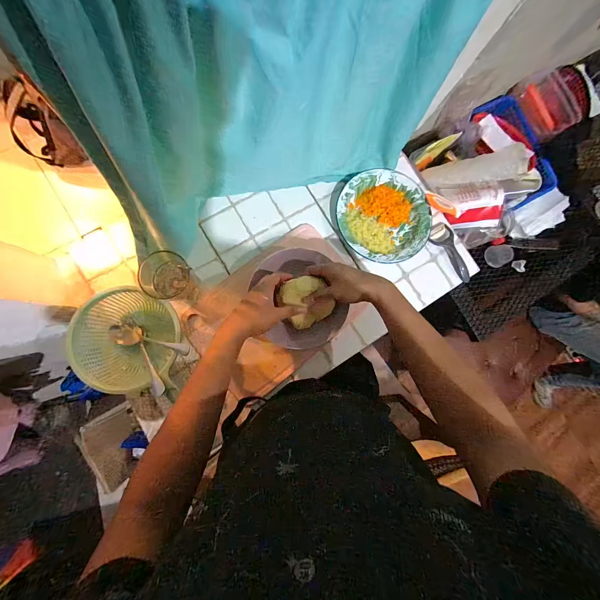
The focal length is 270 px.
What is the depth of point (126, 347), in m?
0.461
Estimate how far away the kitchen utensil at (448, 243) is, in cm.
62.2
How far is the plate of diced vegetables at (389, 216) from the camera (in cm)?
60.7
